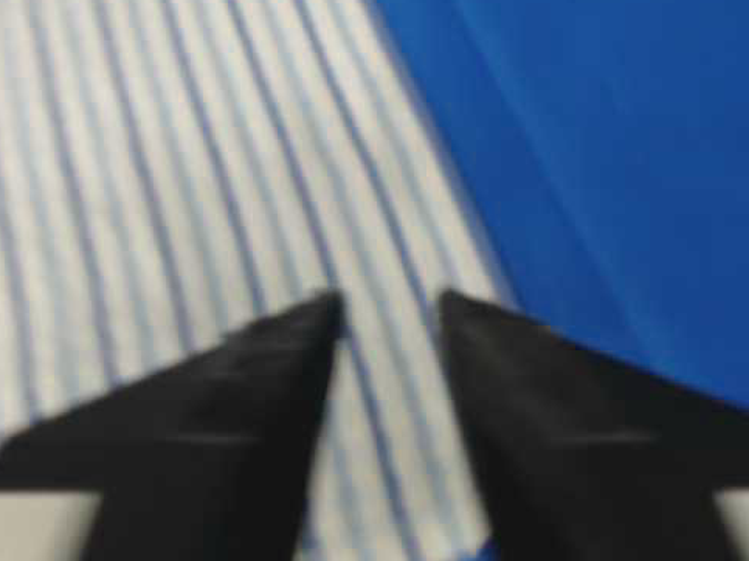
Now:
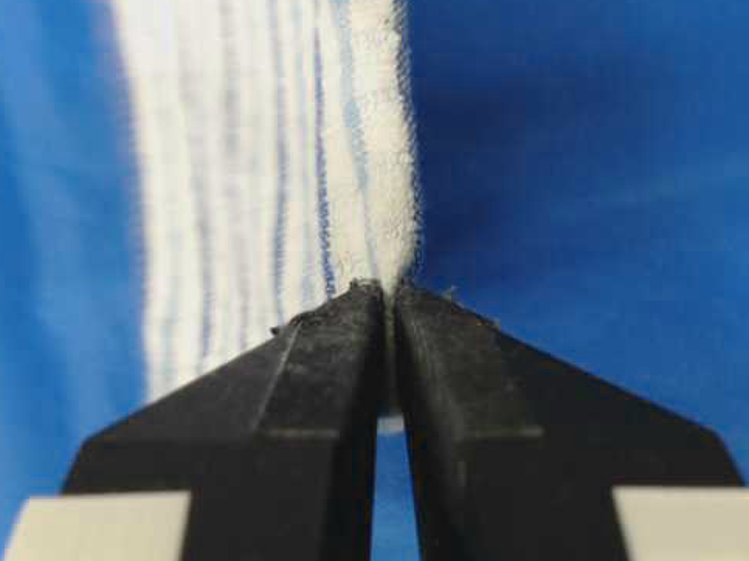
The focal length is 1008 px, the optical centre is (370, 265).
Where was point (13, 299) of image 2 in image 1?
out of view
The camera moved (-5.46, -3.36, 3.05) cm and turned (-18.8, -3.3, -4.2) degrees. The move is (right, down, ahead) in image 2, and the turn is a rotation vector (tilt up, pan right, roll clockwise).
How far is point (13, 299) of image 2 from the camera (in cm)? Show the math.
In image 1: out of view, so can't triangulate
Depth by eye ≈ 31.1 cm
